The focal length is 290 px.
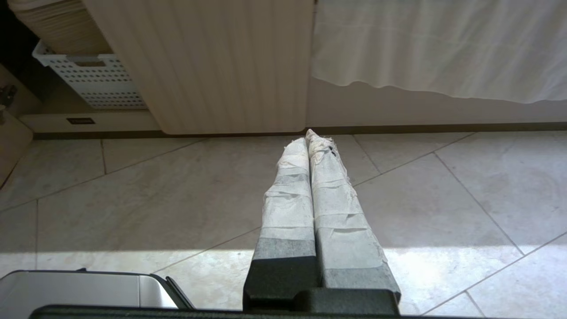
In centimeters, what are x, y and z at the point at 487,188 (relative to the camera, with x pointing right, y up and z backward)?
(56.0, -7.8, -78.0)

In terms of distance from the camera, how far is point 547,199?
763 millimetres

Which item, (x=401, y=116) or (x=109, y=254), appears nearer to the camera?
(x=109, y=254)

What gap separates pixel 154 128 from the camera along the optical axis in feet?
2.79

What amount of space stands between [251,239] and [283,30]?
0.49m

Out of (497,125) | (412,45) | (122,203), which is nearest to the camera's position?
(412,45)

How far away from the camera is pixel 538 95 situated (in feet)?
2.33

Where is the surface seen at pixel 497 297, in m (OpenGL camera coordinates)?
(0.479, -0.309, -0.633)

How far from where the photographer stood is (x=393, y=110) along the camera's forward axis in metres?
0.78

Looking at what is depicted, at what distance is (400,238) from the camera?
0.71 meters

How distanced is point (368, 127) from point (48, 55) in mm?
862

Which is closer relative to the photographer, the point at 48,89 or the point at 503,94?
the point at 503,94

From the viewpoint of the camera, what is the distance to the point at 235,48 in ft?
1.92

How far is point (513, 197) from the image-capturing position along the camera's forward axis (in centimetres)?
76.6

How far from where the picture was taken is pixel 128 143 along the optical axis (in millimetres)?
889

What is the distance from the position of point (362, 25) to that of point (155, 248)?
69.9cm

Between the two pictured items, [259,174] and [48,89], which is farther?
[48,89]

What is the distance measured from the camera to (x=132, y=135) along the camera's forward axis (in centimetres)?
88.9

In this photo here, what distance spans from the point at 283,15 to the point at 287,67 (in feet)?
0.41

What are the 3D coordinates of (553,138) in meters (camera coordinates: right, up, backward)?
(0.831, 0.068, -0.870)

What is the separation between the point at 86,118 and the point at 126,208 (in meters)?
0.29

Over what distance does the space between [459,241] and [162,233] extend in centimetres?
75.3

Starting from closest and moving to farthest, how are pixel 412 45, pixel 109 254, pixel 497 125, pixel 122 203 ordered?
pixel 412 45 → pixel 109 254 → pixel 122 203 → pixel 497 125
